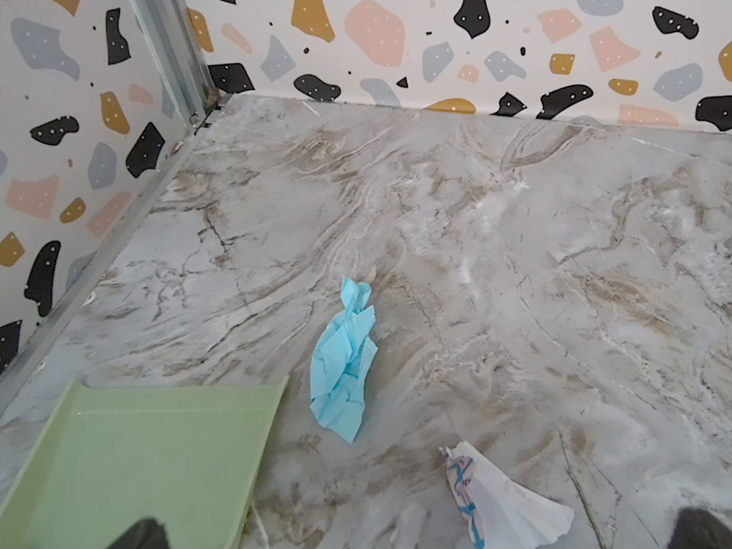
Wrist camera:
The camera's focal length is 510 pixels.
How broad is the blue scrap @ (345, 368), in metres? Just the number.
0.035
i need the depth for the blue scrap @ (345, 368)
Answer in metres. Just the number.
0.304
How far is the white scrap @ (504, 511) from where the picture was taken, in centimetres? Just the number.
25.1
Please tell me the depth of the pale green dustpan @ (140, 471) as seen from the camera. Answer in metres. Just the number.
0.280
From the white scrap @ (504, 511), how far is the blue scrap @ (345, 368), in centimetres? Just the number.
11.4
